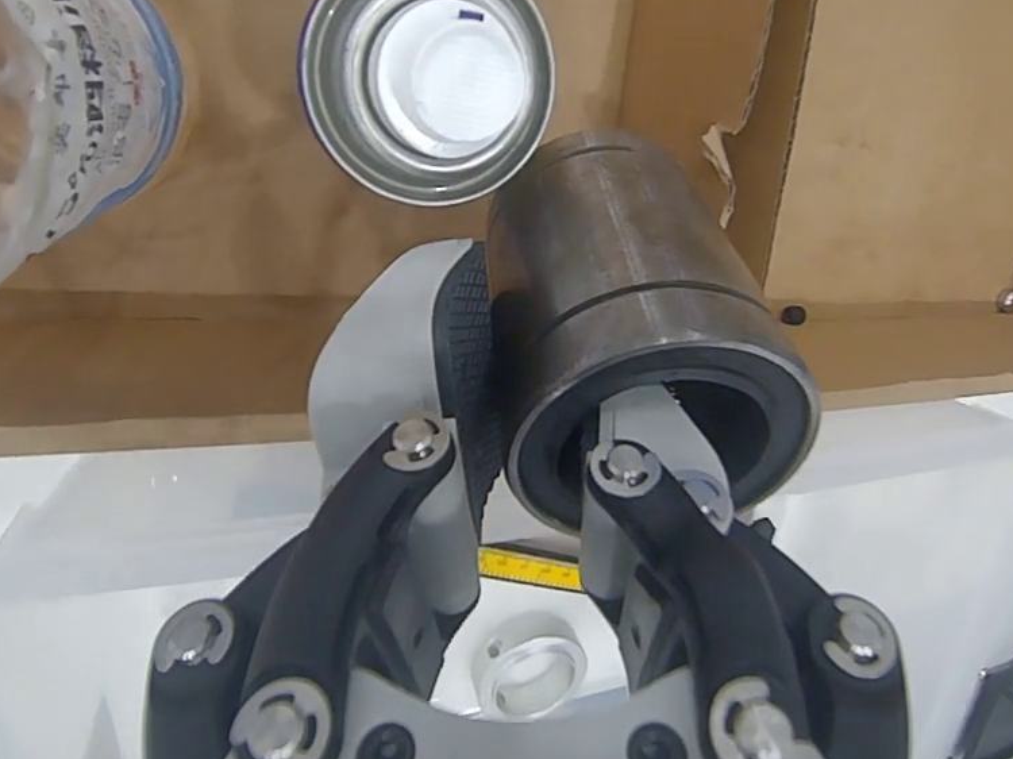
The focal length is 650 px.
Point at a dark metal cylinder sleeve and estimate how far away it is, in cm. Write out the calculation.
Pixel: (630, 282)
Endpoints: (493, 344), (766, 305)
Size in the image = √((766 − 493)² + (344 − 305)²) = 276 px
Real size ≈ 4.9 cm
Distance from the camera = focal length × real size / size in the image = 650 × 4.9 / 276 = 11.5 cm
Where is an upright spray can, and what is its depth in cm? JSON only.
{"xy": [426, 69], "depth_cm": 9.2}
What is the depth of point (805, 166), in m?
0.252
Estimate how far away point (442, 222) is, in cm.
21.2
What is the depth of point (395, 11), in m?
0.093
